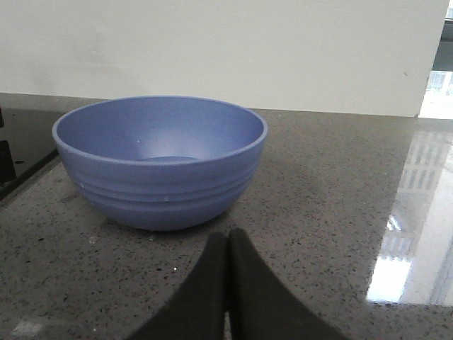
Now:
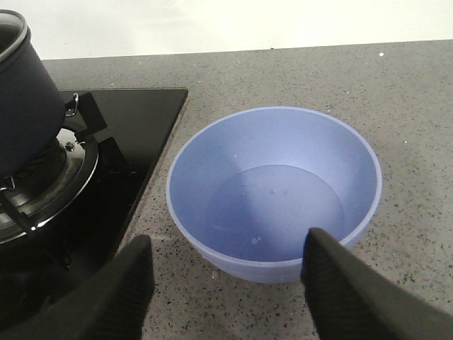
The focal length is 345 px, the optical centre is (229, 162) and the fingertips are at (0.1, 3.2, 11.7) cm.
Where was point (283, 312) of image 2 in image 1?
[165, 267]
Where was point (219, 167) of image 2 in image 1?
[119, 147]
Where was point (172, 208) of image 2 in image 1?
[60, 140]
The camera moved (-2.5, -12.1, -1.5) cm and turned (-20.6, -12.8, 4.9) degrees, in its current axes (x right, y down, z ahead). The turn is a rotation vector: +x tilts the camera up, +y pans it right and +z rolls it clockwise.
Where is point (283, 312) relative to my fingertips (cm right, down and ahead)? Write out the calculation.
Same point in image 1: (165, 267)
Lens distortion: small
Without the rotation = (165, 267) rotated by (20.6, 12.8, -4.9) degrees = (248, 140)
Parallax in y = 140 - 312 = -172 px
Pixels from centre = 140 - 162 = -22 px
Depth = (focal length * move down - pixels from centre * move ahead) / parallax = (345 * (-12.1) - (-22) * (-1.5)) / (-172) = (-4174.5 - 33) / (-172) = -4207.5 / (-172) = 24.5 cm
Right of the camera: about 3.8 cm
Down from the camera: about 10.4 cm
From the fingertips = (right, down, depth) - fingertips = (3.8, 10.4, 24.5) - (0.1, 3.2, 11.7) = (3.7, 7.2, 12.8) cm
Between the fingers? no
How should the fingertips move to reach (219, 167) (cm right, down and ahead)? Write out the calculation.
Same point in image 1: (119, 147)
Lens distortion: small
Without the rotation = (119, 147) rotated by (20.6, 12.8, -4.9) degrees = (189, 25)
Parallax in y = 25 - 167 = -142 px
Pixels from centre = 25 - 162 = -137 px
Depth = (focal length * move down - pixels from centre * move ahead) / parallax = (345 * (-12.1) - (-137) * (-1.5)) / (-142) = (-4174.5 - 205.5) / (-142) = -4380 / (-142) = 30.8 cm
Right of the camera = (x - centre x) * depth / focal length = (219 - 229) * 30.8 / 345 = -0.9 cm
Down from the camera = (y - centre y) * depth / focal length = (167 - 162) * 30.8 / 345 = 0.4 cm
From the fingertips = (right, down, depth) - fingertips = (-0.9, 0.4, 30.8) - (0.1, 3.2, 11.7) = (-1.0, -2.8, 19.1) cm
Between the fingers? no
